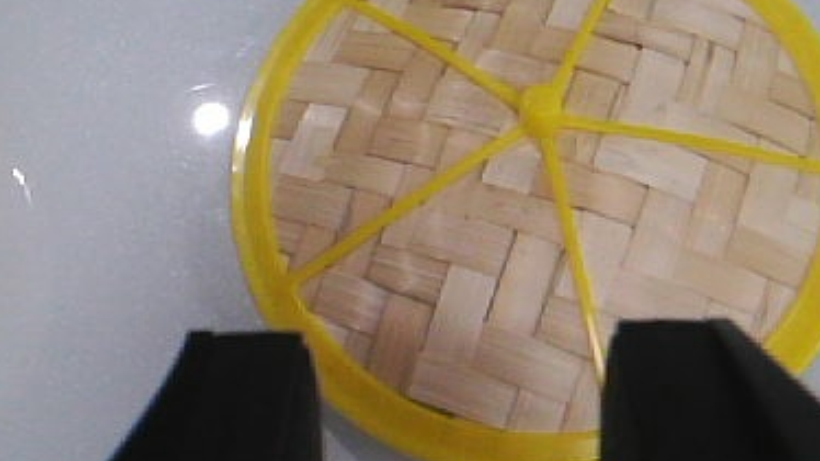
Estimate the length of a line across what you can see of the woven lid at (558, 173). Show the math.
True size ≈ 21.6 cm
Endpoints: (283, 324), (814, 33)
Size in the image = √((814 − 283)² + (324 − 33)²) = 606 px
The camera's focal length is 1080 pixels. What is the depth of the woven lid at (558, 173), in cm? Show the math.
Distance = focal length × true size / size in the image = 1080 × 21.6 / 606 = 38.5 cm
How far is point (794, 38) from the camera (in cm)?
39.4
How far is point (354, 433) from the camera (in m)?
0.354
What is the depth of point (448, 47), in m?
0.386
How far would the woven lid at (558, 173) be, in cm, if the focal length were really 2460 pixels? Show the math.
Distance = focal length × true size / size in the image = 2460 × 21.6 / 606 = 87.7 cm
